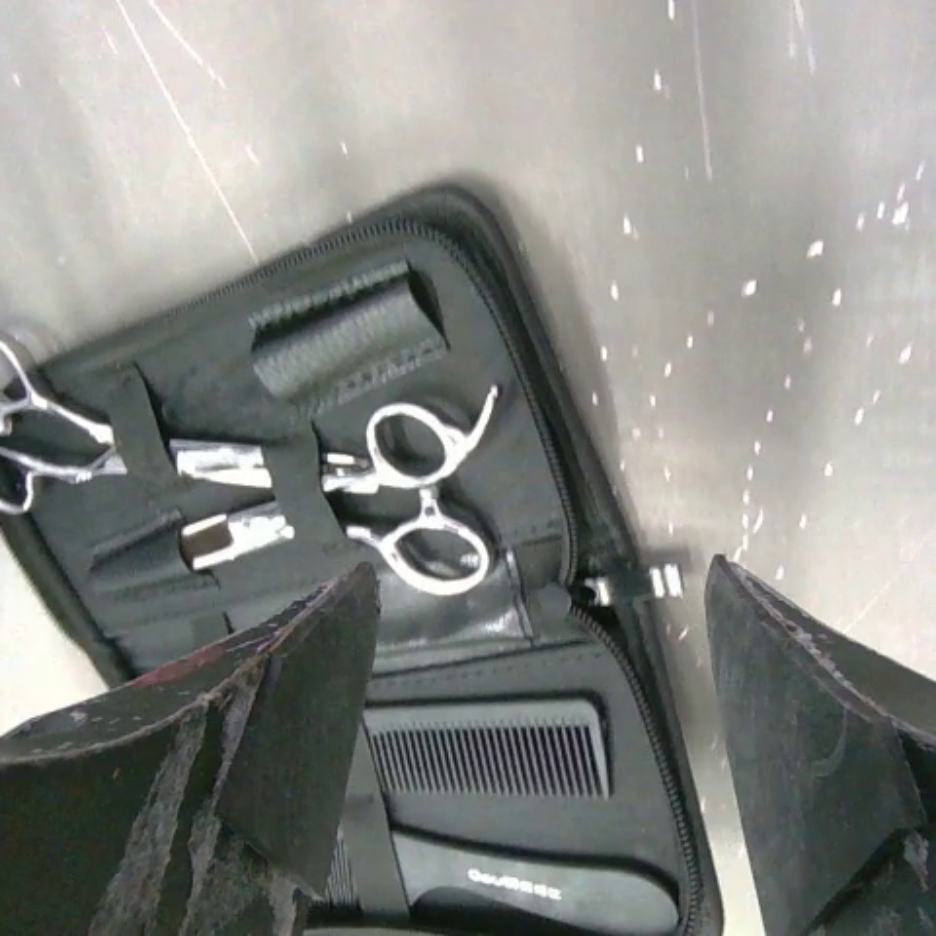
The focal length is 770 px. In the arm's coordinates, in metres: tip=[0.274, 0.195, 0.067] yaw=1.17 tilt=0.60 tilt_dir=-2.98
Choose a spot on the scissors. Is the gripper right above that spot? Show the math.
Scissors: pixel (213, 541)
Going straight down, the gripper lands at: (618, 479)
Offset right in the image ≈ -0.127 m
Offset up in the image ≈ -0.034 m
Image right, in the arm's axes = (cos(yaw), sin(yaw)) = (cos(1.17), sin(1.17)) = (0.390, 0.921)
Image up, in the arm's axes = (-sin(yaw), cos(yaw)) = (-0.921, 0.390)
Move = offset right · image right + offset up · image up = -0.127 · (0.390, 0.921) + (-0.034) · (-0.921, 0.390) = (-0.018, -0.130) m
New position = tip + move = (0.274, 0.195) + (-0.018, -0.130) = (0.256, 0.065) m
Distance to move = √((-0.018)² + (-0.130)²) = 0.131 m
Lined up (within 0.02 m)? 0.131 ≥ 0.02, so no
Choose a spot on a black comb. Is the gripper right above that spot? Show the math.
Black comb: pixel (486, 749)
Going straight down, the gripper lands at: (618, 479)
Offset right in the image ≈ -0.035 m
Offset up in the image ≈ -0.089 m
Image right, in the arm's axes = (cos(yaw), sin(yaw)) = (cos(1.17), sin(1.17)) = (0.390, 0.921)
Image up, in the arm's axes = (-sin(yaw), cos(yaw)) = (-0.921, 0.390)
Move = offset right · image right + offset up · image up = -0.035 · (0.390, 0.921) + (-0.089) · (-0.921, 0.390) = (0.068, -0.067) m
New position = tip + move = (0.274, 0.195) + (0.068, -0.067) = (0.342, 0.128) m
Distance to move = √(0.068² + (-0.067)²) = 0.095 m
Lined up (within 0.02 m)? 0.095 ≥ 0.02, so no
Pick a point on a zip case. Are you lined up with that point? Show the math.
Zip case: pixel (525, 798)
Going straight down, the gripper lands at: (618, 479)
Offset right in the image ≈ -0.022 m
Offset up in the image ≈ -0.104 m
Image right, in the arm's axes = (cos(yaw), sin(yaw)) = (cos(1.17), sin(1.17)) = (0.390, 0.921)
Image up, in the arm's axes = (-sin(yaw), cos(yaw)) = (-0.921, 0.390)
Move = offset right · image right + offset up · image up = -0.022 · (0.390, 0.921) + (-0.104) · (-0.921, 0.390) = (0.087, -0.061) m
New position = tip + move = (0.274, 0.195) + (0.087, -0.061) = (0.361, 0.134) m
Distance to move = √(0.087² + (-0.061)²) = 0.106 m
Lined up (within 0.02 m)? 0.106 ≥ 0.02, so no
